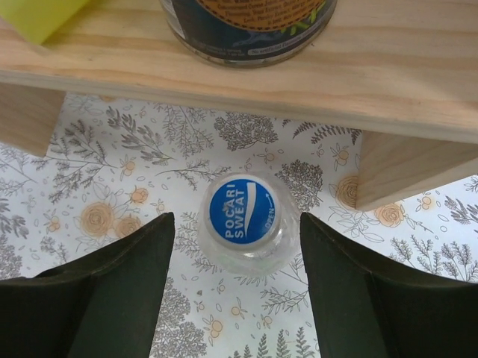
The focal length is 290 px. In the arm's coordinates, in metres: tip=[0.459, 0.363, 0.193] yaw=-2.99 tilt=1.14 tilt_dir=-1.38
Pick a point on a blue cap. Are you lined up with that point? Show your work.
Blue cap: pixel (243, 208)
Going straight down, the gripper lands at: (236, 219)
Gap right in the image: about 0.007 m
Gap up in the image: about -0.001 m
Image right, in the arm's axes = (cos(yaw), sin(yaw)) = (cos(-2.99), sin(-2.99)) = (-0.989, -0.151)
Image up, in the arm's axes = (-sin(yaw), cos(yaw)) = (0.151, -0.989)
Move = gap right * image right + gap up * image up = 0.007 * (-0.989, -0.151) + (-0.001) * (0.151, -0.989) = (-0.007, 0.000) m
Target = tip + move = (0.459, 0.363) + (-0.007, 0.000) = (0.452, 0.363) m
Distance to move = sqrt((-0.007)^2 + 0.000^2) = 0.007 m
Lined up (within 0.02 m)? 0.007 < 0.02, so yes
